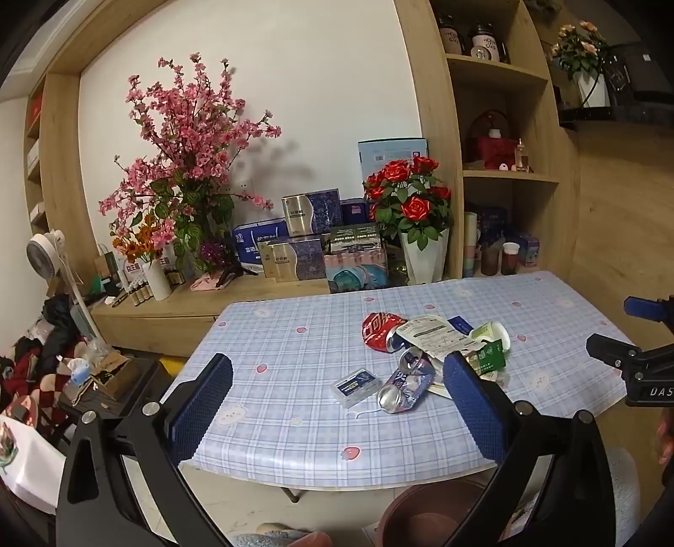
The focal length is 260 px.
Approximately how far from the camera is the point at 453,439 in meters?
0.325

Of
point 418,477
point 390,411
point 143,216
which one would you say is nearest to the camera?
point 418,477

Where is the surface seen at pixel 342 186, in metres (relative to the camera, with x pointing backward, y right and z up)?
(-1.059, 0.030, 0.400)

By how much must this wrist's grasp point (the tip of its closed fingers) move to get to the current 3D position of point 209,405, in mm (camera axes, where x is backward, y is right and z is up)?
(45, -49, -15)

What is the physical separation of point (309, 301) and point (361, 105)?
0.819 m

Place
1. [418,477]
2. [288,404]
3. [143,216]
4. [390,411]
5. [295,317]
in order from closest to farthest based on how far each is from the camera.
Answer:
[418,477], [390,411], [288,404], [295,317], [143,216]

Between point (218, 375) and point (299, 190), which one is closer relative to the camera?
point (218, 375)

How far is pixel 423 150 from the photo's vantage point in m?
0.880

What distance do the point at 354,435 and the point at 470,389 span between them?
35.9 centimetres

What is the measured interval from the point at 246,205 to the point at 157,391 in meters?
0.944

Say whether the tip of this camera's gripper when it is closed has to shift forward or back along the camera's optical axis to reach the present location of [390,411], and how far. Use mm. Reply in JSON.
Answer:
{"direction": "forward", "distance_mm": 264}

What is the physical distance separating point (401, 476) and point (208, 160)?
101.7cm

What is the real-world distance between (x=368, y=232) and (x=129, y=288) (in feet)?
3.929

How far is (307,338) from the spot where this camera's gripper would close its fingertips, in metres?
0.523

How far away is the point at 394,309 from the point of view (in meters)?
0.702

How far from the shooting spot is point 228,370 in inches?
4.13

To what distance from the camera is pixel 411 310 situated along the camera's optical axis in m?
0.681

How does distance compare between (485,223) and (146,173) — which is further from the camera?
(485,223)

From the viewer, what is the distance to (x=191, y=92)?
0.681 metres

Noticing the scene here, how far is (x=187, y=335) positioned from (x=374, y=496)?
95.7cm

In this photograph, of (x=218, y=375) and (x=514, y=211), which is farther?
(x=514, y=211)

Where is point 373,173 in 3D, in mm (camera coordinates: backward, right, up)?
(-949, 147, 413)

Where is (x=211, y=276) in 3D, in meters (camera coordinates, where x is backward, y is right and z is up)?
(-1.140, -0.590, 0.014)

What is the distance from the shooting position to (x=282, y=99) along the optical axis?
906mm

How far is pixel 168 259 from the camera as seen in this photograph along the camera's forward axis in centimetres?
114.3

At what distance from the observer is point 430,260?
2.623 ft

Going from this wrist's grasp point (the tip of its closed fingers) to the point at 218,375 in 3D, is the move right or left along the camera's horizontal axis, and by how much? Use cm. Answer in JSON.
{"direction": "left", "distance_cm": 4.9}
